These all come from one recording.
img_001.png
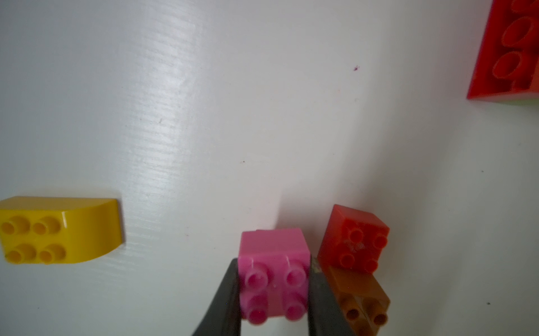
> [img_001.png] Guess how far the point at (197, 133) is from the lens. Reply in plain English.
From the lens, the point at (197, 133) is about 11.6cm away.
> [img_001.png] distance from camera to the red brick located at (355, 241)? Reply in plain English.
From the look of it, the red brick located at (355, 241) is 11.1cm from the camera.
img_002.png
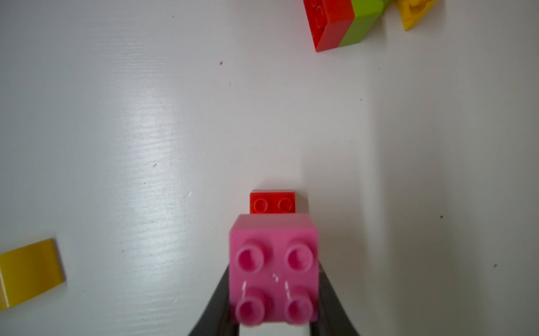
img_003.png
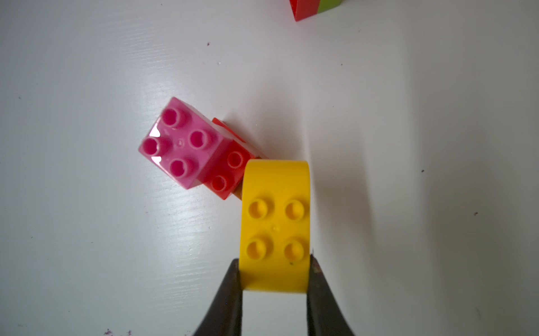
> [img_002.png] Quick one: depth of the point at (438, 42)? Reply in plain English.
The picture puts the point at (438, 42) at a depth of 15.9cm.
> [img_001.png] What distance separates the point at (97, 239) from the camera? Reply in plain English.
Along the camera's viewing axis, the point at (97, 239) is 11.6cm out.
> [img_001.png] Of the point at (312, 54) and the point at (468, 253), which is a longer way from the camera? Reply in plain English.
Of the point at (312, 54) and the point at (468, 253), the one sitting further away is the point at (468, 253).
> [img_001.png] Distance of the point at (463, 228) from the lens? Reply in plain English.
In camera coordinates, the point at (463, 228) has a depth of 14.3cm.
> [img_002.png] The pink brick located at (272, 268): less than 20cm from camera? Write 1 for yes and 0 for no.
1
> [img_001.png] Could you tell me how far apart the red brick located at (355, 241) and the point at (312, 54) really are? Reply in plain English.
Straight-line distance, the red brick located at (355, 241) to the point at (312, 54): 10.6cm.
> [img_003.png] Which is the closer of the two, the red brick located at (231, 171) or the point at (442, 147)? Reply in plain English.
Measured from the camera, the closer of the red brick located at (231, 171) and the point at (442, 147) is the red brick located at (231, 171).
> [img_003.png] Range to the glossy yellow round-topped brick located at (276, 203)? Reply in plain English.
From the lens, the glossy yellow round-topped brick located at (276, 203) is about 8.7cm away.
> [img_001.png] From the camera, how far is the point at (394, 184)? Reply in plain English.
The distance from the camera to the point at (394, 184) comes out to 13.2cm.
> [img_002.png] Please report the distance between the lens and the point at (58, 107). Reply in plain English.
The distance from the camera to the point at (58, 107) is 13.6cm.
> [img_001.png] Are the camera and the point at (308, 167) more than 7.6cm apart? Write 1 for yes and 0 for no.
1
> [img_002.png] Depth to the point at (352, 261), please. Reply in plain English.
The distance from the camera to the point at (352, 261) comes out to 14.9cm.
